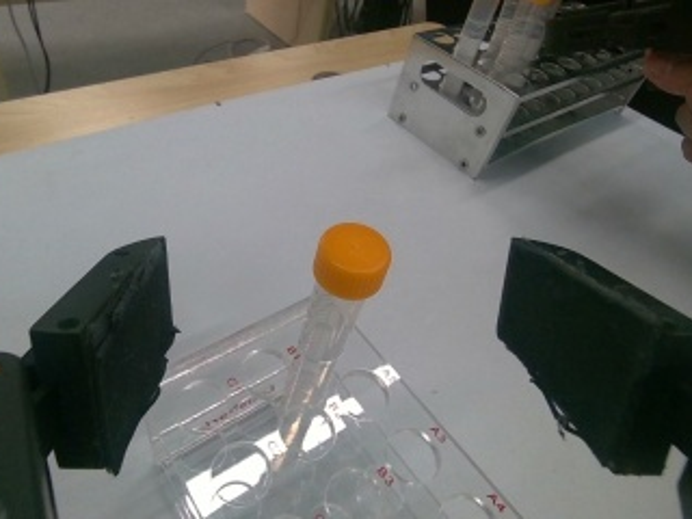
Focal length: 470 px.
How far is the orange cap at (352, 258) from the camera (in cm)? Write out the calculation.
True size ≈ 2.2 cm
Opposite edges: (340, 297), (364, 225)
Size in the image = √((364 - 340)² + (297 - 225)²) = 76 px
Distance from the camera = focal length · true size / size in the image = 470 · 2.2 / 76 = 13.6 cm
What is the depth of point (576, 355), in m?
0.08
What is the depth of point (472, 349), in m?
0.26
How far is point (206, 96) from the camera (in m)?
0.44
